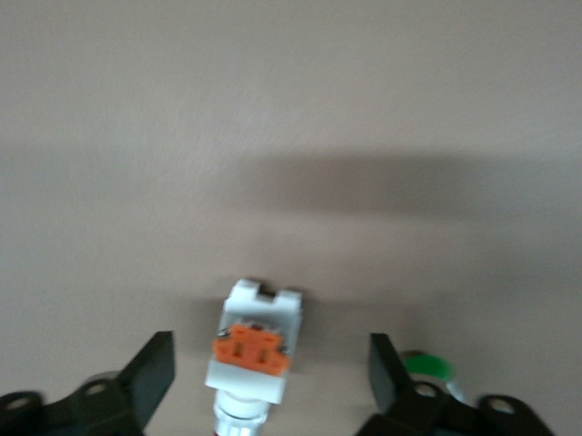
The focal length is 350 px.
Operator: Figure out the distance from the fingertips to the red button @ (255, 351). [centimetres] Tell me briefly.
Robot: The red button @ (255, 351) is located 0.8cm from the end effector's fingertips.
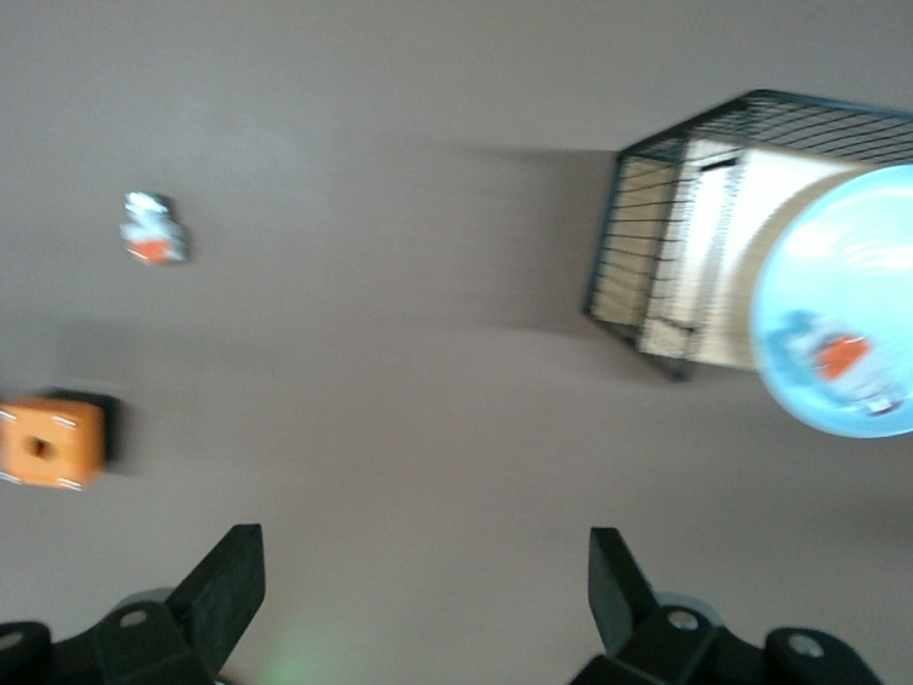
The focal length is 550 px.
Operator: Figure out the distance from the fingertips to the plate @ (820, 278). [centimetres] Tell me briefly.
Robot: The plate @ (820, 278) is located 35.7cm from the end effector's fingertips.
